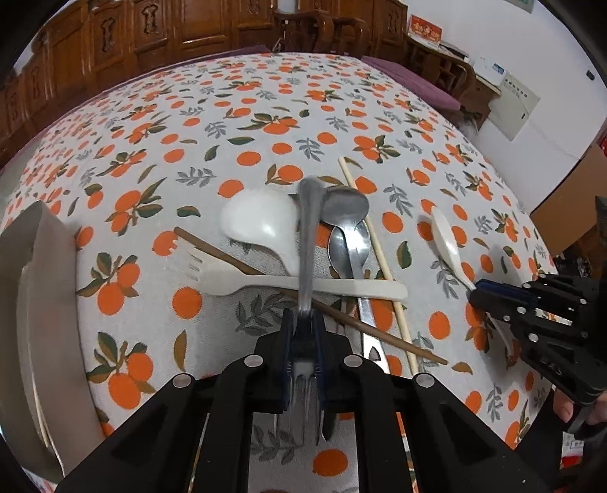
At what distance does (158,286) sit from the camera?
0.435 ft

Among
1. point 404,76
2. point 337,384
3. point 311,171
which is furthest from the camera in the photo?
point 404,76

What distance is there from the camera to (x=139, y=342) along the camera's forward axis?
0.374 ft

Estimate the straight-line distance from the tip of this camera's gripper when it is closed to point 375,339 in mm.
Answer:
48

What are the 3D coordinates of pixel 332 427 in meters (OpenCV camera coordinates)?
(0.017, 0.098, 0.108)

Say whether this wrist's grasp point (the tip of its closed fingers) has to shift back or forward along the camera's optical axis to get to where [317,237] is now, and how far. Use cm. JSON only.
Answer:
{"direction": "forward", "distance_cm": 3.4}

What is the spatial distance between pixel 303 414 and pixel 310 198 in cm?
14.0

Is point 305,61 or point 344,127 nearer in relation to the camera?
point 344,127

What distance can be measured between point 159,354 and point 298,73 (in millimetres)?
457

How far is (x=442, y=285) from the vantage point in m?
0.161

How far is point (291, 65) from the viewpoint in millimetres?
354

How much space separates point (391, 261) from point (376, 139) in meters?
0.162

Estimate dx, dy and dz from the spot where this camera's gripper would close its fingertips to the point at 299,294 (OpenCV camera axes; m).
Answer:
(-0.002, -0.014, 0.002)

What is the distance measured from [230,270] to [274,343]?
0.224 feet

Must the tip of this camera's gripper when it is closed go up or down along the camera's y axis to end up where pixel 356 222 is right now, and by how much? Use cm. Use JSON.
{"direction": "up", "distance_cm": 6.1}

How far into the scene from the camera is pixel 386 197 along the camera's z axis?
19.4 cm

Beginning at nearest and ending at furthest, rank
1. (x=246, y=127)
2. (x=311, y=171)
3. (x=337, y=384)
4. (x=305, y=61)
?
(x=337, y=384)
(x=311, y=171)
(x=246, y=127)
(x=305, y=61)

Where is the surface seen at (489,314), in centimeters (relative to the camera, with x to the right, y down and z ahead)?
(16.4, 5.0, 15.3)

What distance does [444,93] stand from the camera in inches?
28.81

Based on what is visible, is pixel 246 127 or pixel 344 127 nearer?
pixel 246 127

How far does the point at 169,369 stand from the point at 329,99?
0.360 meters

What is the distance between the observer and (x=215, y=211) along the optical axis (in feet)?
0.539

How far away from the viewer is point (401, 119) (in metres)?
0.284

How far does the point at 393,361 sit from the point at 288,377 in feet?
0.281

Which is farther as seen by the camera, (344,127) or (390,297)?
(344,127)

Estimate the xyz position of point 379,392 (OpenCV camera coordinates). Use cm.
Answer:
(2.4, 4.2, 6.2)

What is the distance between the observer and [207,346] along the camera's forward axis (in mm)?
122
